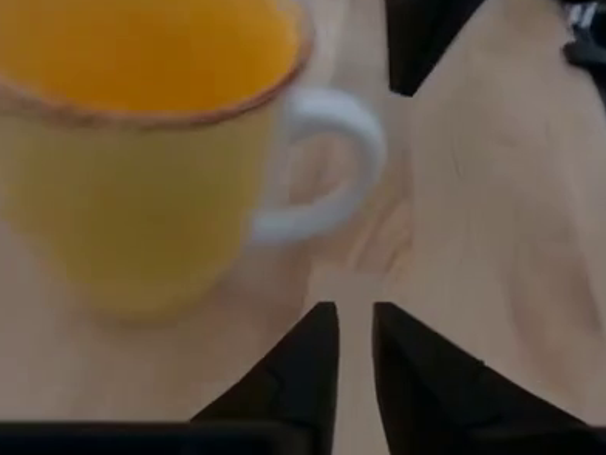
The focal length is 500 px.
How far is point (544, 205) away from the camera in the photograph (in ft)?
0.907

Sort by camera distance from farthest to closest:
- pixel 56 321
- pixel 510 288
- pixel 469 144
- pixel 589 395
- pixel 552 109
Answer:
1. pixel 552 109
2. pixel 469 144
3. pixel 510 288
4. pixel 589 395
5. pixel 56 321

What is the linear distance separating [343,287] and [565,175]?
0.582ft

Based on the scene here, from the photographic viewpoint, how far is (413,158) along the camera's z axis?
10.81 inches

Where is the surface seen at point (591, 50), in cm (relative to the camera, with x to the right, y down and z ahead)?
(23.1, -14.2, 39.7)

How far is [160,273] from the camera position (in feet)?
0.478

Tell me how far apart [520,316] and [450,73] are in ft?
0.616

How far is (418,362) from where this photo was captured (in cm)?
7.5

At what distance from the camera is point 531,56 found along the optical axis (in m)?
0.387

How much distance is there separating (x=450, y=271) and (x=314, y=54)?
0.166 metres

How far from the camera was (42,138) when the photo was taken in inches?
4.08

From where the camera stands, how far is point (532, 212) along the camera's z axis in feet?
0.885

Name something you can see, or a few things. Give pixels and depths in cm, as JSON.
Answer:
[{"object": "white handle", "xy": [337, 164], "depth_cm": 25.6}]

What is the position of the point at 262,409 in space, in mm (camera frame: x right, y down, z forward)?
(-5, 23, 61)

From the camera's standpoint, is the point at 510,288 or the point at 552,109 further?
the point at 552,109

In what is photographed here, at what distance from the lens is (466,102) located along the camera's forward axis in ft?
1.059

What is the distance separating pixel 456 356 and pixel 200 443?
54 millimetres
